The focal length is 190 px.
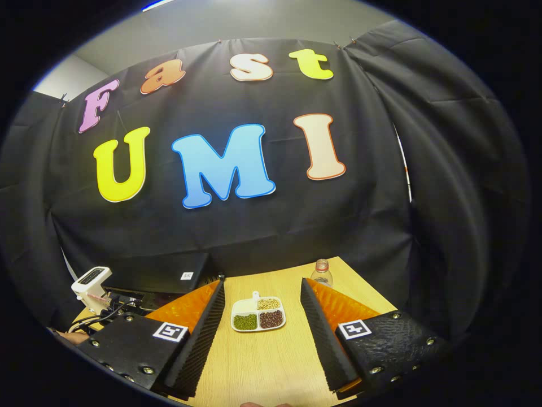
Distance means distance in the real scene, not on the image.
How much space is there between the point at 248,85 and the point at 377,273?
3.747 feet

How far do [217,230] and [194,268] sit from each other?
213 mm

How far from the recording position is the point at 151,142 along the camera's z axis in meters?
0.55

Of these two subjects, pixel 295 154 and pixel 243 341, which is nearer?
pixel 243 341

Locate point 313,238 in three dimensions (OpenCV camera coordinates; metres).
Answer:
(0.173, 0.160, 0.712)

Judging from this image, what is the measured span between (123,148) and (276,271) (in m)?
0.88

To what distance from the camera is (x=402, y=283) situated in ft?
2.38

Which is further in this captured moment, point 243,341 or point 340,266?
point 340,266

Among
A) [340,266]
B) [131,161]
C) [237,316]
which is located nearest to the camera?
[237,316]

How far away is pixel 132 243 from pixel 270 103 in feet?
2.84

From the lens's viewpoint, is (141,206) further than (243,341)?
Yes

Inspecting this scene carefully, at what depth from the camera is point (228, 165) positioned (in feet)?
2.01

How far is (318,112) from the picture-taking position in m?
0.65

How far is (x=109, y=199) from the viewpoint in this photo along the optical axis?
1.714ft

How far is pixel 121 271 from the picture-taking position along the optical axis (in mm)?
421

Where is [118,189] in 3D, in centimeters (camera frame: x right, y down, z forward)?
(-61.2, -6.9, 53.2)

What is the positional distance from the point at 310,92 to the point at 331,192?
50.2cm

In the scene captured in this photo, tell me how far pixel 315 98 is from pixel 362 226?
2.195 ft

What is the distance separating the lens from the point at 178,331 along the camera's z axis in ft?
0.19

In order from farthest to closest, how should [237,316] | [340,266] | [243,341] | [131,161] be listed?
1. [340,266]
2. [131,161]
3. [237,316]
4. [243,341]

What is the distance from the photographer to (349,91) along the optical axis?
25.77 inches

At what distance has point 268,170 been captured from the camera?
25.32 inches

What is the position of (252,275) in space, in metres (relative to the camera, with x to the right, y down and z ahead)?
(-0.075, 0.338, 0.691)
